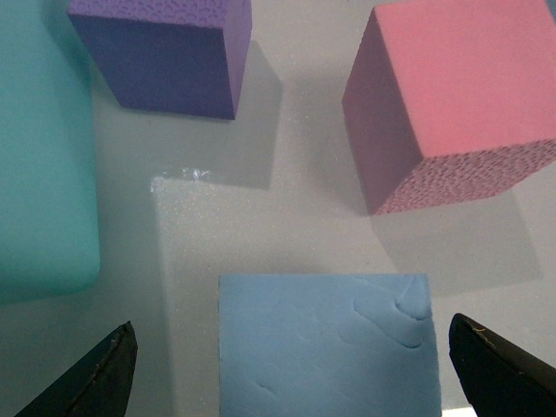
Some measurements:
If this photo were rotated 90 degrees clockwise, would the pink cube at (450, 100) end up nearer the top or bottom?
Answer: bottom
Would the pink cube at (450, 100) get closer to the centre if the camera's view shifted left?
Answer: no
